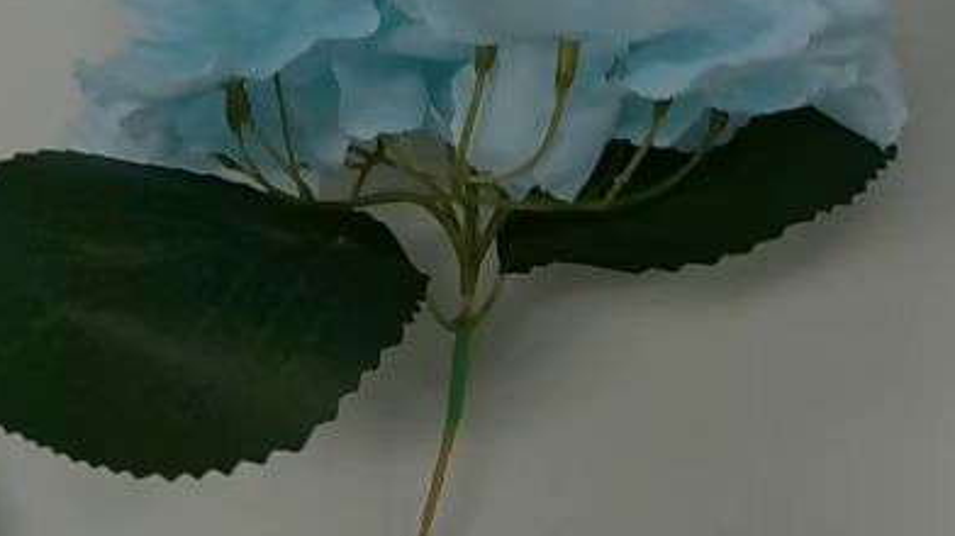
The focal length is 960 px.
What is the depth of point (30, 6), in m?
0.251
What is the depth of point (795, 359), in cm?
27.5
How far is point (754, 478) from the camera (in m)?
0.283
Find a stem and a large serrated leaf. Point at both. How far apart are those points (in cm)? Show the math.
Stem: at (461, 342), depth ≈ 27.2 cm
Large serrated leaf: at (766, 179), depth ≈ 23.2 cm
Offset in the image plane ≈ 8.5 cm
Depth offset = 27.2 - 23.2 = 4.0 cm
Straight-line distance = sqrt(offset in the image plane^2 + depth offset^2) = sqrt(8.5^2 + 4.0^2) = 9.4 cm
